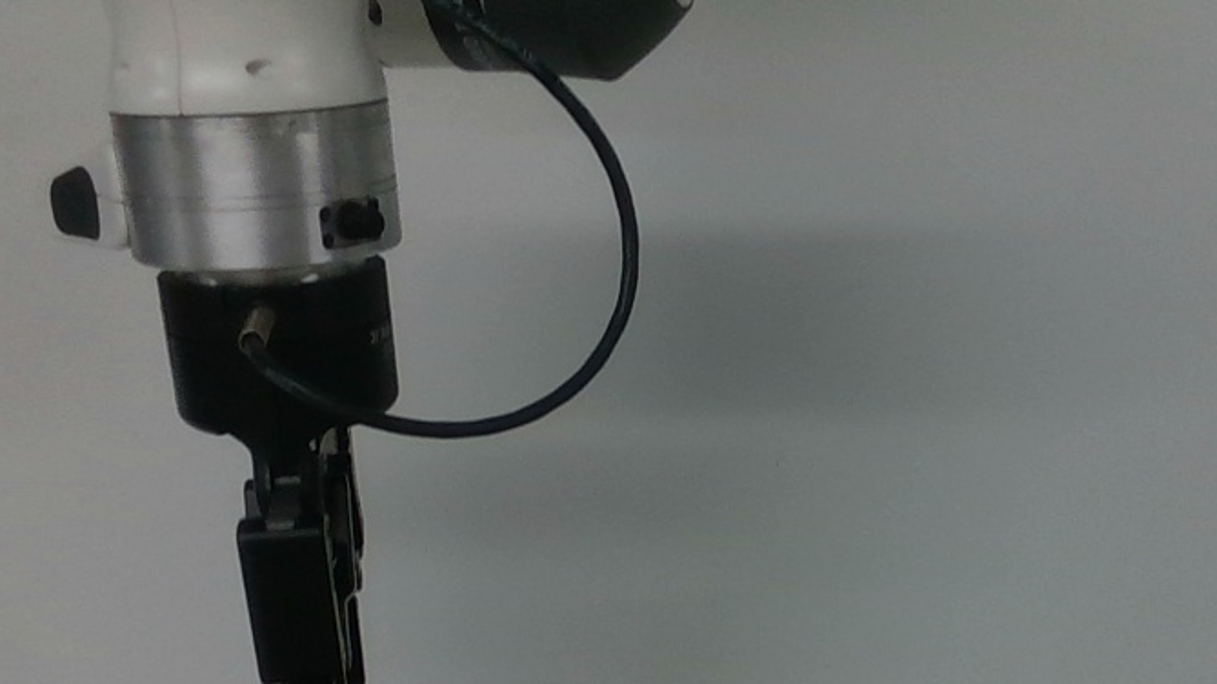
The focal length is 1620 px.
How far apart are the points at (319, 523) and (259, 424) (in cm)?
4.2
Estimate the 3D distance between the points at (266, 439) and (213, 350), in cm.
3.3
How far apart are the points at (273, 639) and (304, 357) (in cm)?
9.7
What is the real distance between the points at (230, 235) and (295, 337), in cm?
3.8
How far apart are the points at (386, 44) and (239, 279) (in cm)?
11.4
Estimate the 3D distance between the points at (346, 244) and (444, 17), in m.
0.098
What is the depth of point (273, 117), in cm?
48.9
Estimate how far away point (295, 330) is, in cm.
51.9
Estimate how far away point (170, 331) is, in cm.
53.6
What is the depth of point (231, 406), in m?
0.527
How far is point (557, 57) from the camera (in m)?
0.567
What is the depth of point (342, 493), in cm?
55.7
